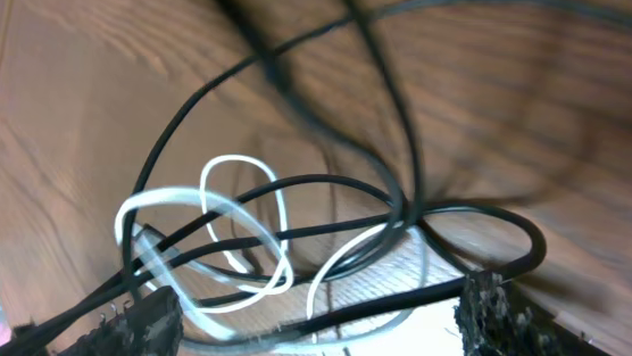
How far off is pixel [186, 55] from whoever took this picture? Tell me briefly. Approximately 31.2cm.
Range to pixel [273, 63]? Tell me briefly. Depth: 25.3cm.
Camera distance of pixel [539, 190]? Tell me briefly. Pixel [539, 190] sits about 15.8cm away.
In terms of distance from the camera, by what margin does pixel [423, 43] exceed pixel [159, 330]? Tell me briefly. By about 10.3cm.
What's the depth to pixel [631, 88]? Tell me briefly. Depth: 14.3cm.
Judging from the image, how far is pixel [588, 210] from pixel [631, 88]? Tell me briefly. Straight line: 4.9cm.
